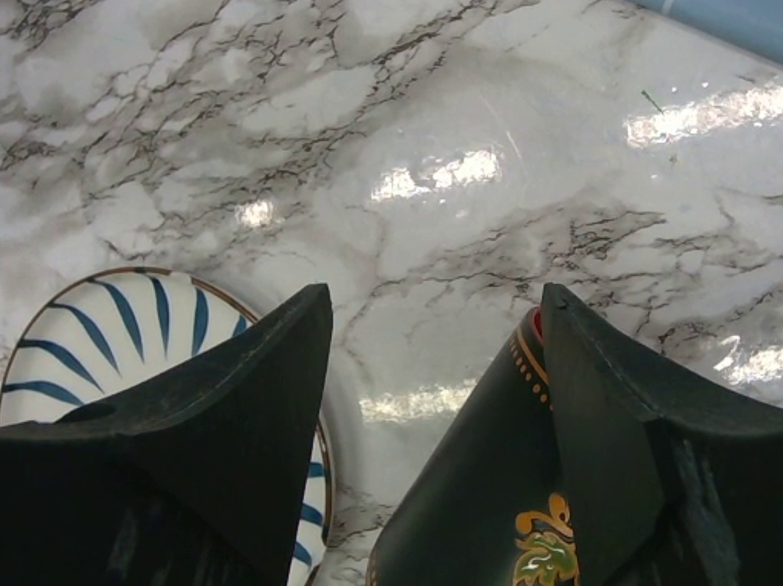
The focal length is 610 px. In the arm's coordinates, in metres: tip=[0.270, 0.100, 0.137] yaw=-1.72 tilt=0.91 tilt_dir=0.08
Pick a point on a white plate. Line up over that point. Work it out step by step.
White plate: at (122, 325)
Spot straight below the gripper: (522, 267)
Error right in the image ≈ -0.211 m
Error up in the image ≈ -0.033 m
Image right, in the arm's axes = (cos(yaw), sin(yaw)) = (cos(-1.72), sin(-1.72)) = (-0.149, -0.989)
Image up, in the arm's axes = (-sin(yaw), cos(yaw)) = (0.989, -0.149)
Move = error right * image right + error up * image up = -0.211 * (-0.149, -0.989) + (-0.033) * (0.989, -0.149) = (-0.001, 0.214) m
New position = tip + move = (0.270, 0.100) + (-0.001, 0.214) = (0.269, 0.314) m
Length of the move = sqrt((-0.001)^2 + 0.214^2) = 0.214 m
Lined up before moving (within 0.02 m)? 0.214 >= 0.02, so no
